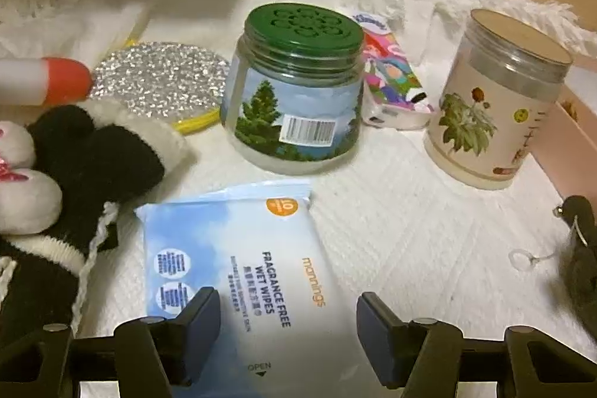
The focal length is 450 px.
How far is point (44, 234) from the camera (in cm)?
15.3
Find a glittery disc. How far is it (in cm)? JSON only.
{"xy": [162, 82], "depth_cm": 27.8}
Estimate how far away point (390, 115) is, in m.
0.291
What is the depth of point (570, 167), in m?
0.276
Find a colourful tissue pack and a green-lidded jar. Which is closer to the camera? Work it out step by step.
Colourful tissue pack: at (395, 82), depth: about 30.5 cm
Green-lidded jar: at (295, 88), depth: about 21.3 cm
Compare the depths: 21.3 < 30.5
Answer: green-lidded jar
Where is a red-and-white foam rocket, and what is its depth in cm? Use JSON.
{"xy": [17, 82], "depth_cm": 21.2}
